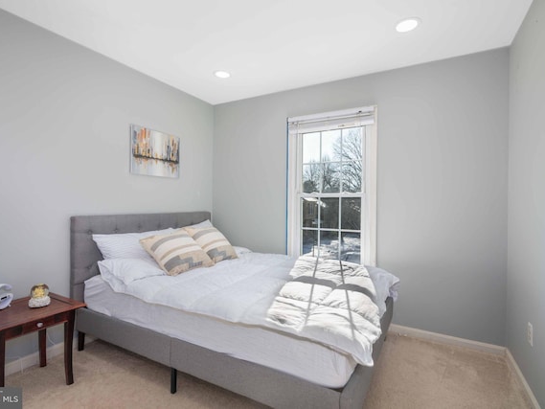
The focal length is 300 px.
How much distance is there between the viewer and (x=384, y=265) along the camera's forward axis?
10.0ft

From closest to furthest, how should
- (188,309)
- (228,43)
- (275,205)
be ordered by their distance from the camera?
(188,309)
(228,43)
(275,205)

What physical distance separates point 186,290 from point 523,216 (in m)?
2.44

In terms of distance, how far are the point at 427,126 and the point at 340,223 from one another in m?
1.25

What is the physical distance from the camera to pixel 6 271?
2.09 m

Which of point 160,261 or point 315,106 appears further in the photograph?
point 315,106

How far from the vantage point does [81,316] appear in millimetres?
2421

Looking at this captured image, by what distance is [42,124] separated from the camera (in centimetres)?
227

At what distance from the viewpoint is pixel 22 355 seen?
2.18m

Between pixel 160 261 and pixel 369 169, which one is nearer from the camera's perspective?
pixel 160 261

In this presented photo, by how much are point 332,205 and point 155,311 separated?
2.10 m

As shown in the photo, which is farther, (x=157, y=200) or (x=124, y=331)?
(x=157, y=200)

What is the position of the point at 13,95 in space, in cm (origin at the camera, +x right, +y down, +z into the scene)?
(-185, -78, 210)

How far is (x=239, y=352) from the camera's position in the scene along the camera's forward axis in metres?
1.69

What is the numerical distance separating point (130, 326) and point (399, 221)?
250 cm

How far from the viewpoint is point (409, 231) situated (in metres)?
2.95

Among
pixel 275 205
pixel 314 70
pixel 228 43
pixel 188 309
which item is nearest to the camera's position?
pixel 188 309

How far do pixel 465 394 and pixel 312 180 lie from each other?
225 centimetres

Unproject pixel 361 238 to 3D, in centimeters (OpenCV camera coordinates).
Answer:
(92, 35, 318)

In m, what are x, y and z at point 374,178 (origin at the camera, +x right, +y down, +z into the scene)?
(1.02, -0.26, 3.07)

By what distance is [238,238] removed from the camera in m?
3.88

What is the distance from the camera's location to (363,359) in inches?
55.3

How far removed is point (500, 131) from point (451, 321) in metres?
1.70
